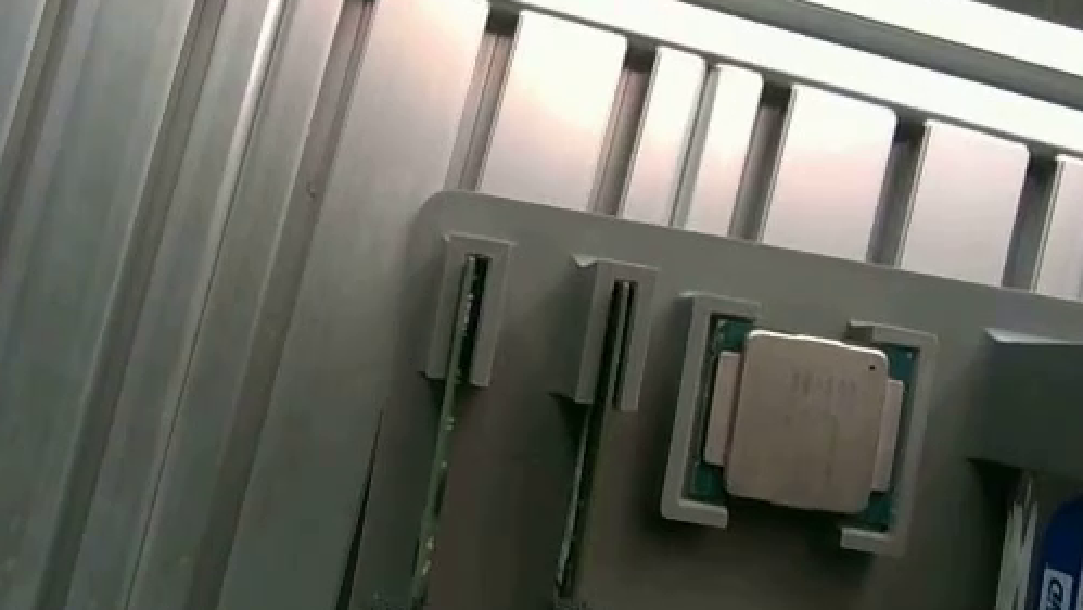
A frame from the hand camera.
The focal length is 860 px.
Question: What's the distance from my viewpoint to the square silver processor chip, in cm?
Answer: 21.5

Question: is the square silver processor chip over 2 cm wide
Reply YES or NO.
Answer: YES

